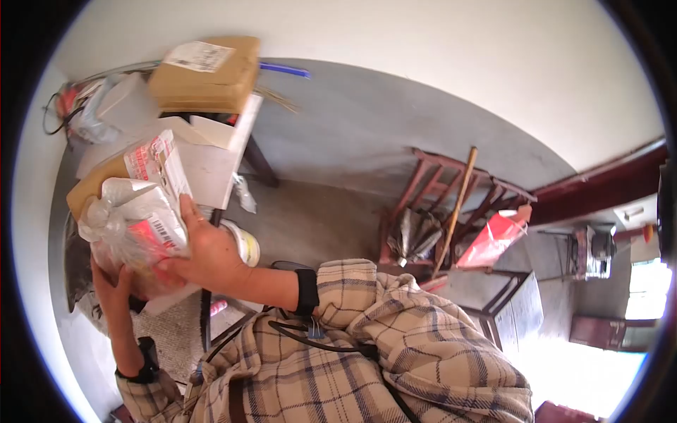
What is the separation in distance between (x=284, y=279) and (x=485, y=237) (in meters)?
0.925

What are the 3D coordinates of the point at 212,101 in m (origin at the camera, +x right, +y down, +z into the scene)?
(-0.251, -0.217, 0.319)

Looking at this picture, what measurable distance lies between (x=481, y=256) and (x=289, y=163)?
112.5 centimetres

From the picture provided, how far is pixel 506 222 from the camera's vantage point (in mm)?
758

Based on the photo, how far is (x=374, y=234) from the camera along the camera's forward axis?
1.303 metres

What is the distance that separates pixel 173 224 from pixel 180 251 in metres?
0.040

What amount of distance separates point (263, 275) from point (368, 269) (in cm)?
13.5

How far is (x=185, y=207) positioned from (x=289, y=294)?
0.178 metres

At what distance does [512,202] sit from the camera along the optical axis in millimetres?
848

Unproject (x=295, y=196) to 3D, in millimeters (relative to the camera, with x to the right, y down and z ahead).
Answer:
(-301, -111, 1329)

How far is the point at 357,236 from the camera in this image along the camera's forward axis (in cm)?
128.8

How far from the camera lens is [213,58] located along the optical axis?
0.924ft

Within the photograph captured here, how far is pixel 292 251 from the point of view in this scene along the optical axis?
127.6 cm

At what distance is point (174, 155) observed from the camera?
0.782ft

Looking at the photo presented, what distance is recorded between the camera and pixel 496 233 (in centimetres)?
81.3

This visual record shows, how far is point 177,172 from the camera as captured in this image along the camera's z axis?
0.815 feet

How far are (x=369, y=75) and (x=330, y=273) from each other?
44.8cm

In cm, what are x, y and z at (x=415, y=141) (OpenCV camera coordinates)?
(24.8, -25.2, 69.7)
